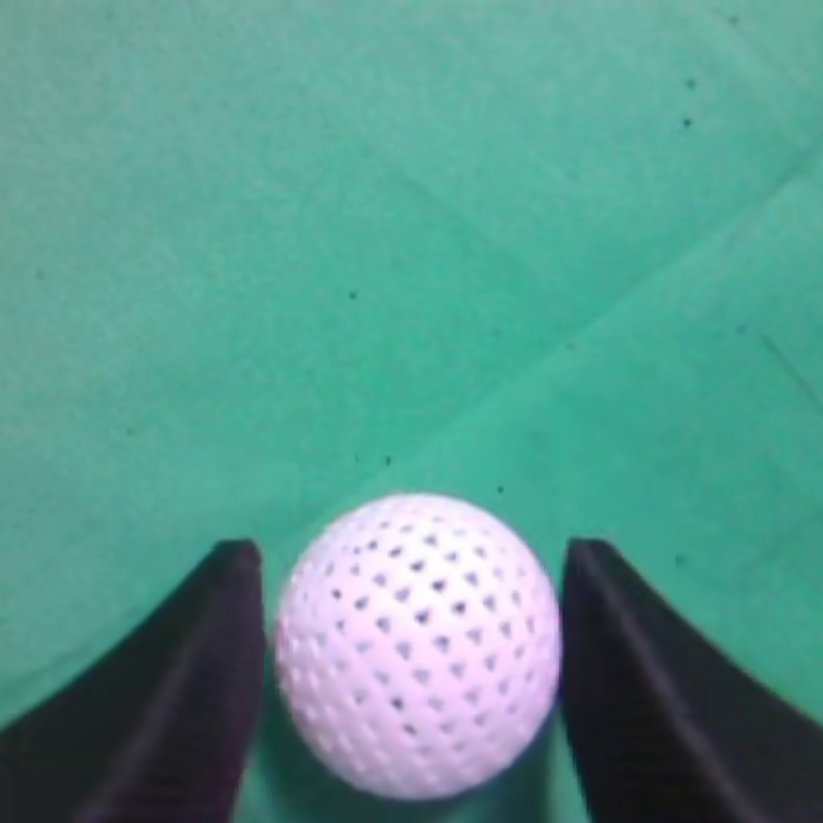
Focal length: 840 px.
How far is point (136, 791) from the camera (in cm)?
6.4
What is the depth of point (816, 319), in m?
0.14
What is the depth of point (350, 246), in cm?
13.9
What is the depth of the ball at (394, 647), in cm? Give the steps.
True size: about 3.6 cm
Endpoints: (275, 647), (559, 647)
Size in the image = 559 - 275 = 284 px
Depth = focal length * true size / size in the image = 840 * 3.6 / 284 = 10.6 cm
